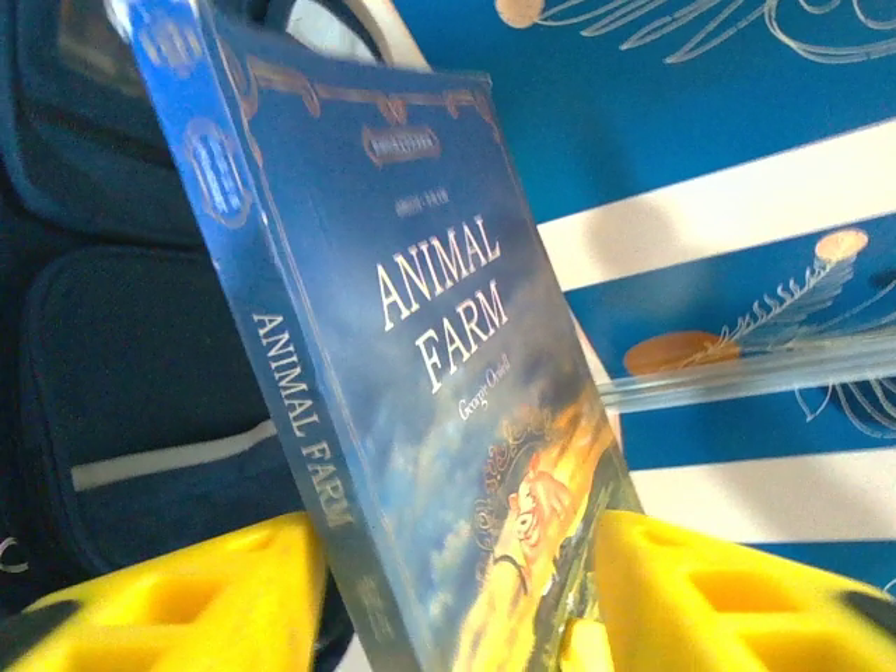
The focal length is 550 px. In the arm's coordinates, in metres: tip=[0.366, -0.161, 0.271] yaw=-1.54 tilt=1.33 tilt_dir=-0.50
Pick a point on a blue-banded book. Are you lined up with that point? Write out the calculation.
Blue-banded book: at (399, 307)
Going straight down, the gripper lands at: (418, 540)
Offset right in the image ≈ -0.010 m
Offset up in the image ≈ 0.043 m
Image right, in the arm's axes = (cos(yaw), sin(yaw)) = (cos(-1.54), sin(-1.54)) = (0.031, -1.000)
Image up, in the arm's axes = (-sin(yaw), cos(yaw)) = (1.000, 0.031)
Move = offset right × image right + offset up × image up = -0.010 × (0.031, -1.000) + 0.043 × (1.000, 0.031) = (0.043, 0.011) m
Target = tip + move = (0.366, -0.161) + (0.043, 0.011) = (0.409, -0.150) m
Distance to move = √(0.043² + 0.011²) = 0.044 m
Lined up (within 0.02 m)? 0.044 ≥ 0.02, so no
